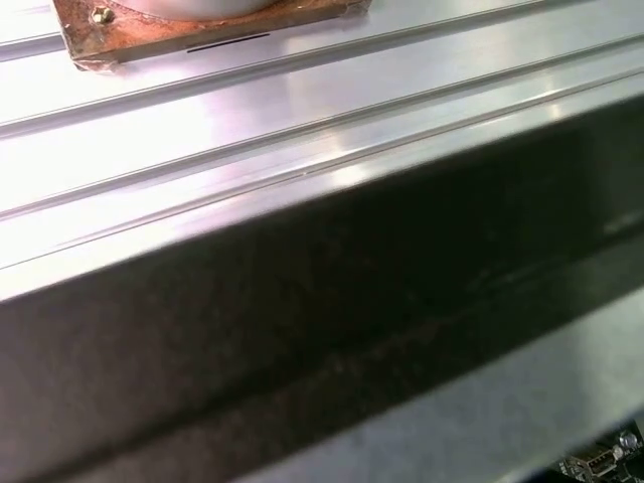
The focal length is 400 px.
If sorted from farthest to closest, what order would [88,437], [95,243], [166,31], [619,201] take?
[619,201] > [166,31] > [95,243] > [88,437]

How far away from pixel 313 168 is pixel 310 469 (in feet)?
0.440

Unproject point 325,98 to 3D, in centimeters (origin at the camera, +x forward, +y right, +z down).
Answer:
(21.3, 0.3, -7.9)

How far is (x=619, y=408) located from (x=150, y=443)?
0.688ft

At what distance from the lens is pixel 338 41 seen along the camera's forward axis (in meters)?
0.219

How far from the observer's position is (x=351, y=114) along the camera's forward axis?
214mm

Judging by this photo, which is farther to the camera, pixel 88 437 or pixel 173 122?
pixel 173 122

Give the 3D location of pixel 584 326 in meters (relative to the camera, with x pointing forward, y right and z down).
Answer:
(0.193, 0.129, 0.040)

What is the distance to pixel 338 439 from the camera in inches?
6.36

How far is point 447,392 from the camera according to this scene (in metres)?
0.174

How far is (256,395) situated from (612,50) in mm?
294

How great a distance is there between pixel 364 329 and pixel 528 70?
0.188 metres

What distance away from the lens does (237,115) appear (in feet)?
0.665

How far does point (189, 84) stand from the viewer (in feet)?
0.656

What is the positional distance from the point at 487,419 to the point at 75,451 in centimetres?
16.7

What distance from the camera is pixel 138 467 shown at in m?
0.148

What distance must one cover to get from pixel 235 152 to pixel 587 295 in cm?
19.0

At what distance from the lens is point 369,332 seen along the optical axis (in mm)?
174

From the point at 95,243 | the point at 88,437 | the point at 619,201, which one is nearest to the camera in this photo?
the point at 88,437

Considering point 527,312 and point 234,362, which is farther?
point 527,312

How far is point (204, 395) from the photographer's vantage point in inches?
6.21

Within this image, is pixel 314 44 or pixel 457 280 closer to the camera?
pixel 457 280

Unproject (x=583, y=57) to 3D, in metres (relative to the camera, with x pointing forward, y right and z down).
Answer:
(0.245, 0.164, -0.117)
